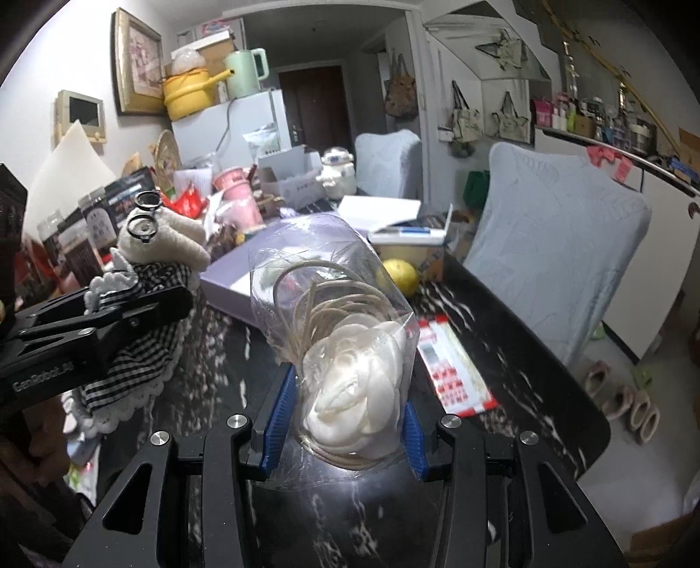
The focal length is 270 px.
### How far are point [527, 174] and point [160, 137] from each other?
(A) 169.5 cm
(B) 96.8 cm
(B)

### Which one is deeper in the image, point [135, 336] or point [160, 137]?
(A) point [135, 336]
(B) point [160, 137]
(B)

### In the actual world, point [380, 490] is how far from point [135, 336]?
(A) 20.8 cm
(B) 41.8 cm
(A)

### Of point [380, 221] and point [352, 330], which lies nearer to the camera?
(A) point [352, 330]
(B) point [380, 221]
(A)

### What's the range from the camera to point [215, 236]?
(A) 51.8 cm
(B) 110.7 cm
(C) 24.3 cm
(A)

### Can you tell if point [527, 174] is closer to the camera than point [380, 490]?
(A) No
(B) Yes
(A)

